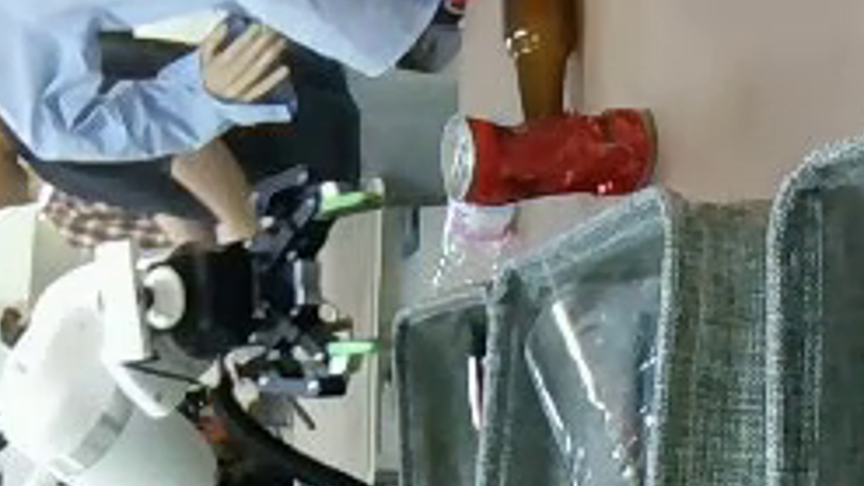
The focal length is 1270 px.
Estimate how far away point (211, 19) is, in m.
1.274
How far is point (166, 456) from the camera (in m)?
0.864
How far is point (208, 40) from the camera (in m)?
1.290
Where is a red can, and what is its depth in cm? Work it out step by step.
Pixel: (585, 148)
Edges: (445, 162), (651, 153)
Span in pixels = sqrt((651 - 445)**2 + (162 - 153)**2) = 206 px
True span ~ 12.5 cm
Distance = focal length * true span / span in pixels = 1270 * 12.5 / 206 = 77.1 cm
